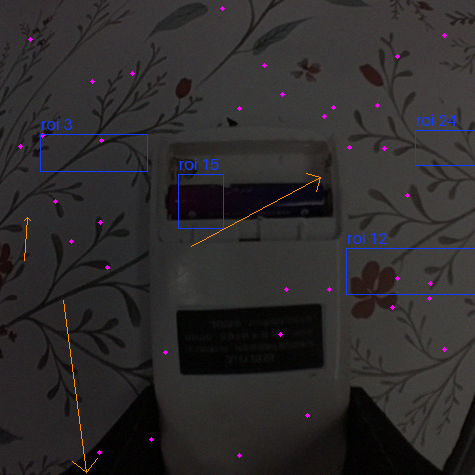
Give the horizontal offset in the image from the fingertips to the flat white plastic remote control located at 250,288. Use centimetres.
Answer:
Left by 0.1 centimeters
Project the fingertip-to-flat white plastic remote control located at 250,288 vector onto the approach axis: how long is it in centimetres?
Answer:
0.8 centimeters
